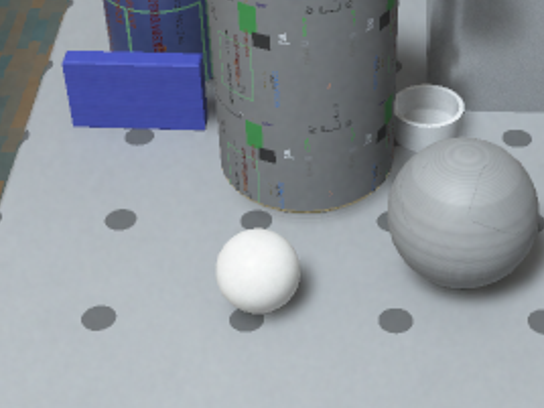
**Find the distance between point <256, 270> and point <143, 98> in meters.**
0.131 meters

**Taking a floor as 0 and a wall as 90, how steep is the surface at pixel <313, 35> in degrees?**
90°

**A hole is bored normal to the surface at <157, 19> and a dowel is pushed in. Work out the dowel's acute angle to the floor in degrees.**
0°

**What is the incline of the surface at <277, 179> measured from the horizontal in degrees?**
90°

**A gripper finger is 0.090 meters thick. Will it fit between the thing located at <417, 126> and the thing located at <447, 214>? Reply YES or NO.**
NO

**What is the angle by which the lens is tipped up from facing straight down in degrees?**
49°

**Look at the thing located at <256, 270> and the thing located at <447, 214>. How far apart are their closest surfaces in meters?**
0.035 meters

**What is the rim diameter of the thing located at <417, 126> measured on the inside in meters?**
0.027 meters

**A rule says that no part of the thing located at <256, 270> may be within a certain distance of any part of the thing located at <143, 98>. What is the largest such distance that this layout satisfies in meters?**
0.094 meters

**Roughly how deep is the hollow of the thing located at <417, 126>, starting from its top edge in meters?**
0.011 meters

